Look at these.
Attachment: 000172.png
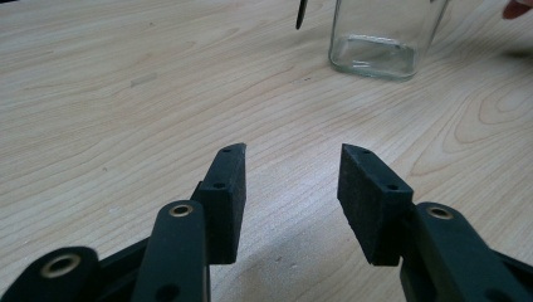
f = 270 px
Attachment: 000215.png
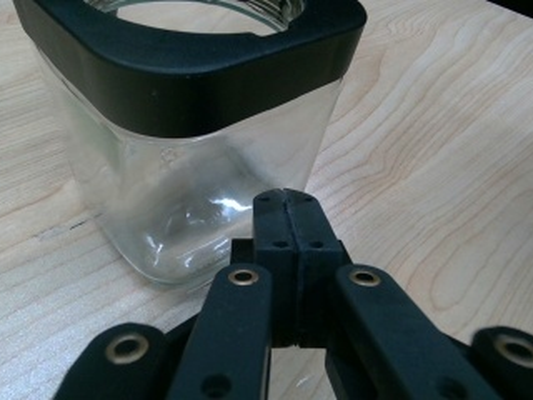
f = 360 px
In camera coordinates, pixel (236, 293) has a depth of 69 millimeters.
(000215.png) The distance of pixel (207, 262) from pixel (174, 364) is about 147 millimeters.
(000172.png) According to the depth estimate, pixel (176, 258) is 55 millimeters from the camera.
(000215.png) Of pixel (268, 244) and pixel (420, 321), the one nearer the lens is pixel (420, 321).
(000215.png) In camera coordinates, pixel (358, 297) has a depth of 69 millimeters.
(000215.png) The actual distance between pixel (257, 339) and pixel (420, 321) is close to 29 millimeters.
